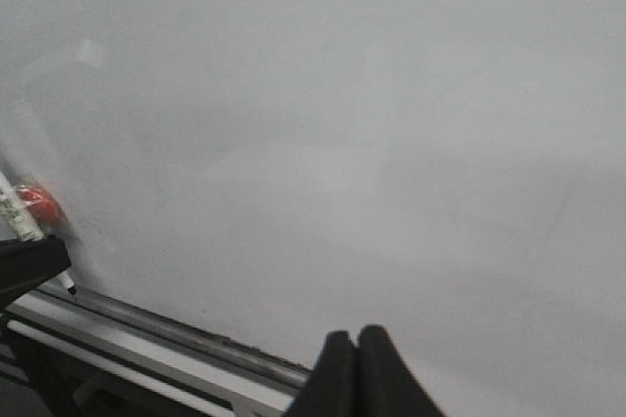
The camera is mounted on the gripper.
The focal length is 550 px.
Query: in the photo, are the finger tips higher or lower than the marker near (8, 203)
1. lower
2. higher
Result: 1
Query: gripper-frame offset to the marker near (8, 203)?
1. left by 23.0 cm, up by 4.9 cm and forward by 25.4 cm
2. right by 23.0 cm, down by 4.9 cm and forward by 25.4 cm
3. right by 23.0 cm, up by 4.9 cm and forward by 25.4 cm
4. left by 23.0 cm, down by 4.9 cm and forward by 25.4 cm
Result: 4
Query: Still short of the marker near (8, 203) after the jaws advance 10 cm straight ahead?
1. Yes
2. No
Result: 1
